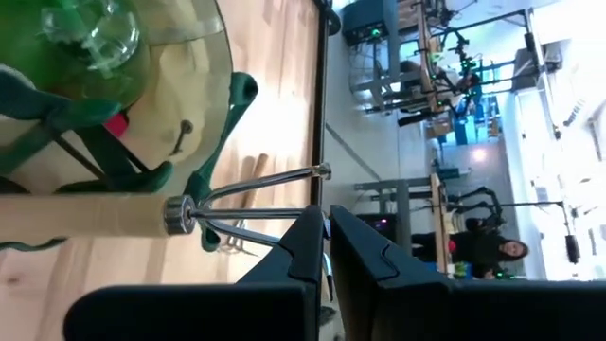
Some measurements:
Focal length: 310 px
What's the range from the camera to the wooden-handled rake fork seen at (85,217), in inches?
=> 4.0 in.
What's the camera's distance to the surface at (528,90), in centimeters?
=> 439.6 cm.
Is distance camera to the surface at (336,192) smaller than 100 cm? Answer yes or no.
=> No.
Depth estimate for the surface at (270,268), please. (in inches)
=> 2.5 in.
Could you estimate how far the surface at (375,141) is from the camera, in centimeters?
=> 401.9 cm.
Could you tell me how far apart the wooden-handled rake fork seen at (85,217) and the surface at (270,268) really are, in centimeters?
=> 7.7 cm.
